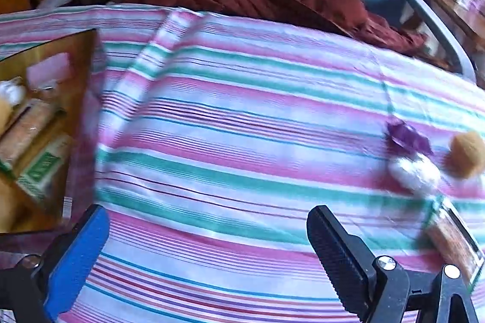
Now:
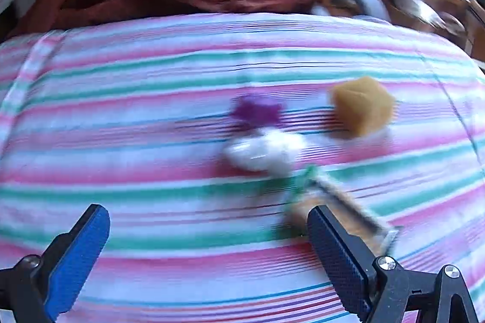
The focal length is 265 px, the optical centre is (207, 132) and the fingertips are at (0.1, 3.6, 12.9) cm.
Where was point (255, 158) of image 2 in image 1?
[415, 179]
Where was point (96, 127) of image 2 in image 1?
[261, 116]
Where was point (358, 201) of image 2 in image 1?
[467, 230]
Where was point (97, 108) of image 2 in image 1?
[260, 97]
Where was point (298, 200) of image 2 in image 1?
[435, 221]
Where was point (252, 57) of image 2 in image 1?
[391, 90]
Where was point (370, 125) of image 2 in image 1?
[473, 172]
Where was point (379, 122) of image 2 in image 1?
[478, 171]
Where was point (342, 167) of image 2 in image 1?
[454, 201]
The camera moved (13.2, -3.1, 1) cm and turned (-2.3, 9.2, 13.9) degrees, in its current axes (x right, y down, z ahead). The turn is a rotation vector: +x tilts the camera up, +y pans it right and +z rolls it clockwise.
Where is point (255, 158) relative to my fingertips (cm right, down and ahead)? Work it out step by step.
Match in image 1: (415, 179)
Lens distortion: too large to triangulate
Depth by eye ≈ 21.8 cm
Right of the camera ≈ 4.1 cm
Down from the camera ≈ 2.2 cm
From the fingertips = (right, down, depth) − fingertips = (4.1, 2.2, 21.8) − (0.1, 3.6, 12.9) = (4.0, -1.4, 8.9) cm
Between the fingers? no
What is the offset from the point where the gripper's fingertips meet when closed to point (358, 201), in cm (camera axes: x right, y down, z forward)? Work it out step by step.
Match in image 1: (467, 230)
Lens distortion: too large to triangulate
Depth by eye ≈ 21.3 cm
Right of the camera ≈ 14.2 cm
Down from the camera ≈ 6.5 cm
From the fingertips = (right, down, depth) − fingertips = (14.2, 6.5, 21.3) − (0.1, 3.6, 12.9) = (14.1, 2.9, 8.4) cm
Between the fingers? no
